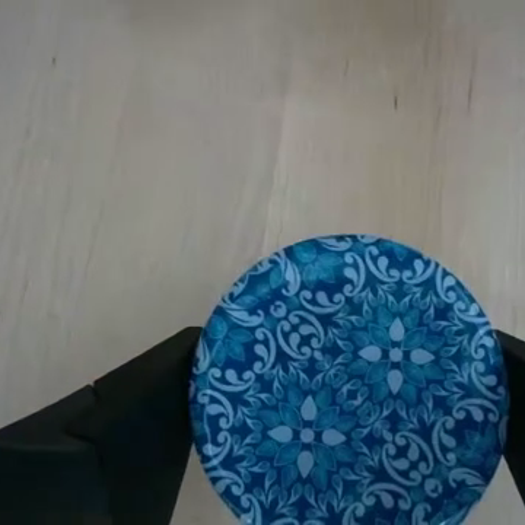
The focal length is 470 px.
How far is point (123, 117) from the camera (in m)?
0.140
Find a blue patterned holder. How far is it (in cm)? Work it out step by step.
Pixel: (349, 403)
Endpoints: (191, 379), (505, 379)
Apparent size = 505 − 191 = 314 px
Physical size ≈ 5.7 cm
Distance = focal length × physical size ÷ apparent size = 470 × 5.7 ÷ 314 = 8.5 cm
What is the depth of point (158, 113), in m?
0.141
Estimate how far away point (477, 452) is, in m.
0.084
